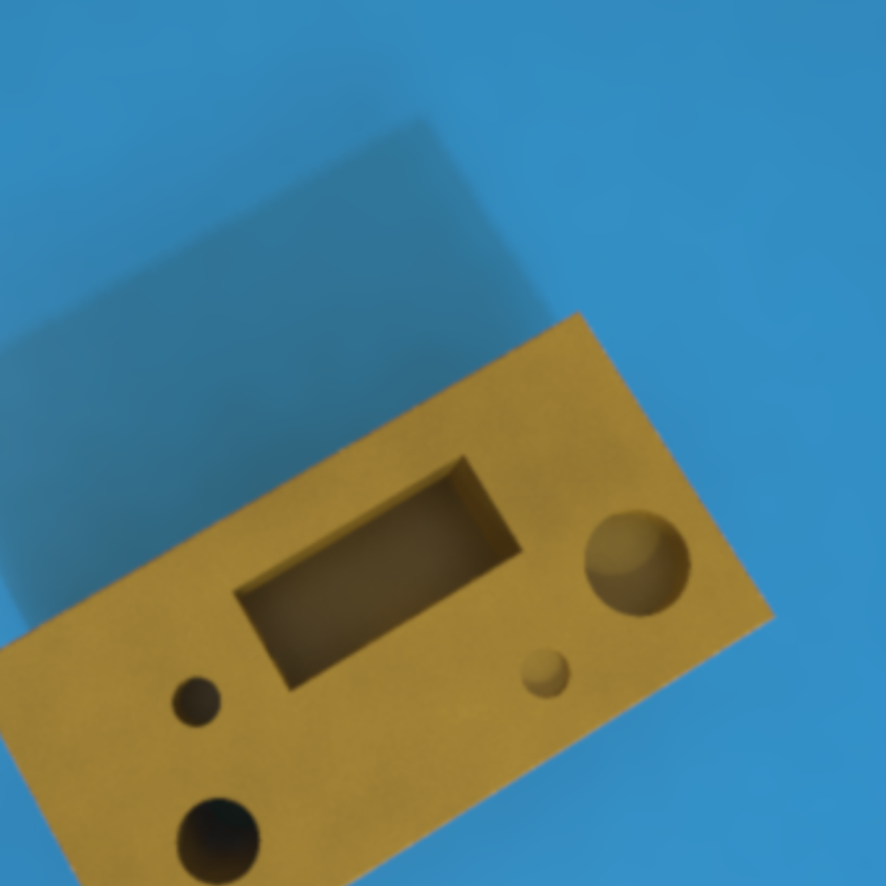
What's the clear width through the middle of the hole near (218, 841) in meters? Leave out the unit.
0.015
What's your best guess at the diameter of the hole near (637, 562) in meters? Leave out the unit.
0.020
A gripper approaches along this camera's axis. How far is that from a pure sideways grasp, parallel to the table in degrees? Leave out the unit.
79
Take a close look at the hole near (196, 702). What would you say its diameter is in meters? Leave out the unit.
0.009
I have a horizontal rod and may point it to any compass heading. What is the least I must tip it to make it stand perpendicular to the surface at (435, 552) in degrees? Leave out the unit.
90
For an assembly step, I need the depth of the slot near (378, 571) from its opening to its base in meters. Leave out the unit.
0.030
